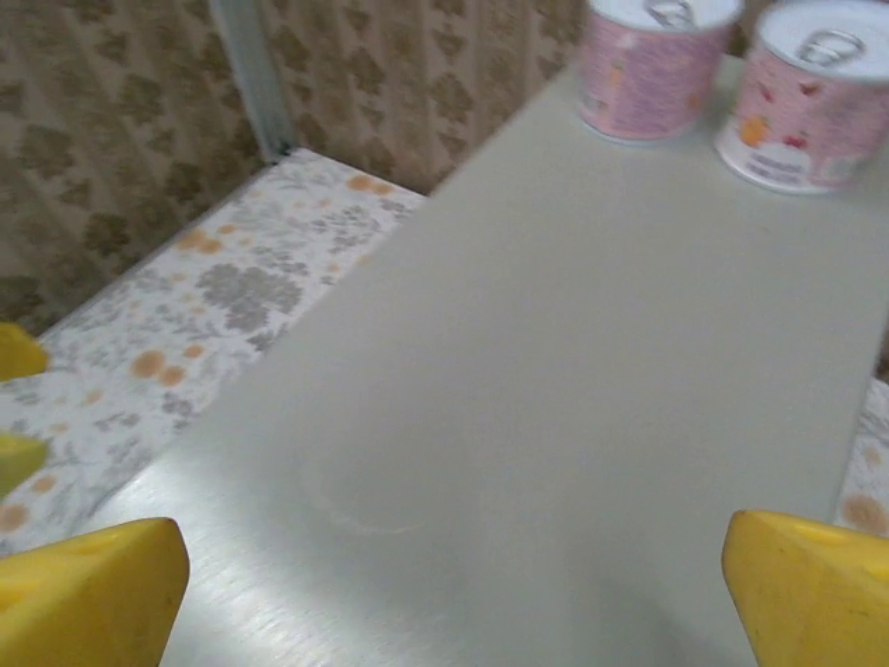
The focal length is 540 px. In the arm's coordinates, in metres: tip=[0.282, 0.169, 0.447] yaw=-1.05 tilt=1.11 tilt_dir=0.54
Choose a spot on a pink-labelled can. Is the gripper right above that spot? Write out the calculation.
Pink-labelled can: at (649, 52)
Where the gripper would land: (464, 633)
Offset right in the picture ~ 0.097 m
Offset up in the picture ~ 0.238 m
Picture right, in the arm's axes = (cos(yaw), sin(yaw)) = (cos(-1.05), sin(-1.05)) = (0.498, -0.867)
Picture up, in the arm's axes = (-sin(yaw), cos(yaw)) = (0.867, 0.498)
Move = offset right * picture right + offset up * picture up = 0.097 * (0.498, -0.867) + 0.238 * (0.867, 0.498) = (0.255, 0.034) m
New position = tip + move = (0.282, 0.169) + (0.255, 0.034) = (0.537, 0.203) m
Distance to move = sqrt(0.255**2 + 0.034**2) = 0.257 m
Lined up (within 0.02 m)? 0.257 >= 0.02, so no
